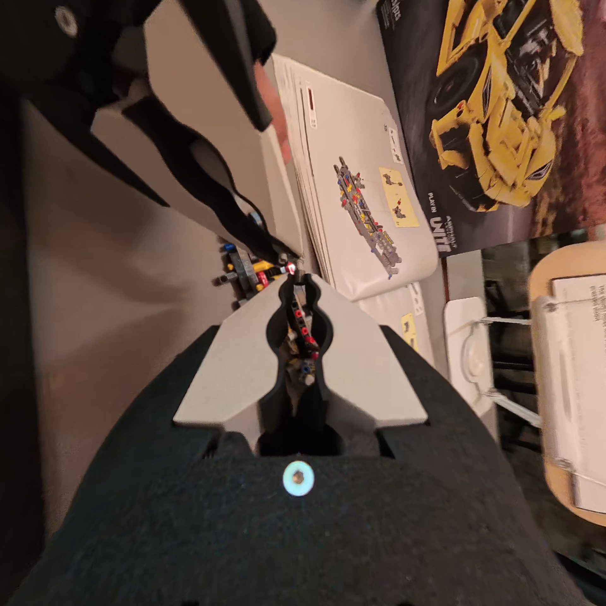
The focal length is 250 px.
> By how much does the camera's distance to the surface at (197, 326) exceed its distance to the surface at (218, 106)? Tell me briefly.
Around 110 millimetres deeper.
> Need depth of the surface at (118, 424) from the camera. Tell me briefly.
I'd say 63 millimetres.
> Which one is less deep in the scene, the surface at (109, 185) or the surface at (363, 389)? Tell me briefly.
It looks like the surface at (363, 389) is nearer.
